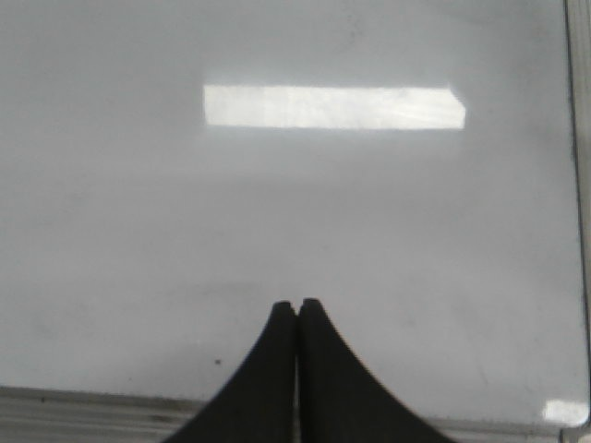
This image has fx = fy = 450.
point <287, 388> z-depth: 77 mm.
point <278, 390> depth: 75 mm.
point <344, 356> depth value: 86 mm.
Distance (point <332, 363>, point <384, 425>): 20 mm.
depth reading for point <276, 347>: 89 mm.
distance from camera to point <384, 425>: 64 mm.
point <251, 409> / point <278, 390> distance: 7 mm.
